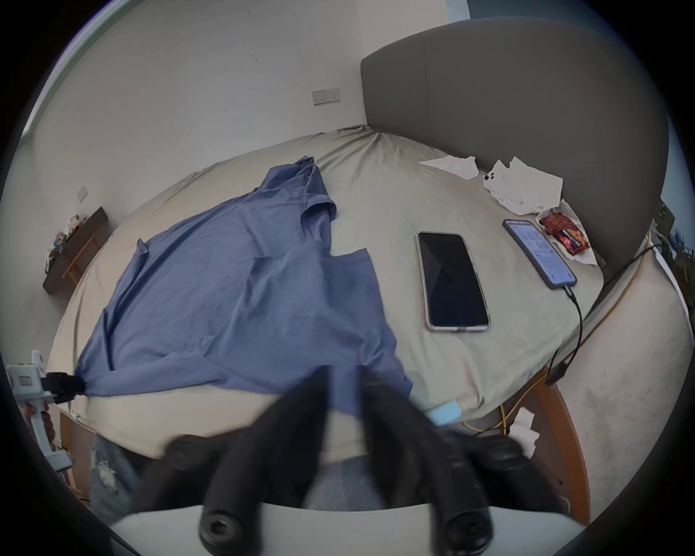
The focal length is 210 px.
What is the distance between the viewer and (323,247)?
0.282 metres

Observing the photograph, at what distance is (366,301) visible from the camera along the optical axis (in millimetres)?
227

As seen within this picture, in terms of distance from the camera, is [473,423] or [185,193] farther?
[185,193]

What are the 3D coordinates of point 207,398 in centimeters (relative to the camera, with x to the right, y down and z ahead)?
(-14.9, 12.8, 16.1)

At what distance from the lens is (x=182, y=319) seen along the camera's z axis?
0.753 feet

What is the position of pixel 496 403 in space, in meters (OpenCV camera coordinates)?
(0.139, 0.117, 0.135)

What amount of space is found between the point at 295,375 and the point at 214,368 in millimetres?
97

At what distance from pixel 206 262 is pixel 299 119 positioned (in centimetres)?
123.7

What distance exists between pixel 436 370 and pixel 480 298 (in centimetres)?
10.3

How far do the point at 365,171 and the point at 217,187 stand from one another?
578 millimetres

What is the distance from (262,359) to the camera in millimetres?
188

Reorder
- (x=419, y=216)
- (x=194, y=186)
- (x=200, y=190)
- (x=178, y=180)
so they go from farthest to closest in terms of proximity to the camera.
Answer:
(x=178, y=180) > (x=194, y=186) > (x=200, y=190) > (x=419, y=216)

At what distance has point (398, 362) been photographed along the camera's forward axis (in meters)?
0.175

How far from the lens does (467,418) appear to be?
0.133m

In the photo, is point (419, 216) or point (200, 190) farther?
point (200, 190)

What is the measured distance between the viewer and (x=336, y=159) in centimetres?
60.1

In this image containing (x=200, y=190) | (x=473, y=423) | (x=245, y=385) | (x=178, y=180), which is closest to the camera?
(x=245, y=385)

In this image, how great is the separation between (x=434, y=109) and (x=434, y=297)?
717mm

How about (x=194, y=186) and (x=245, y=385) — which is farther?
(x=194, y=186)

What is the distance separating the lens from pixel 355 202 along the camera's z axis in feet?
1.257

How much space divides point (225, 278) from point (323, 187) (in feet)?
0.888

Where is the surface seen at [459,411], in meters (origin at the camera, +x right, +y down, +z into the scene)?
(0.091, 0.107, 0.128)

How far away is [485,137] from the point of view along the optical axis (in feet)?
1.291
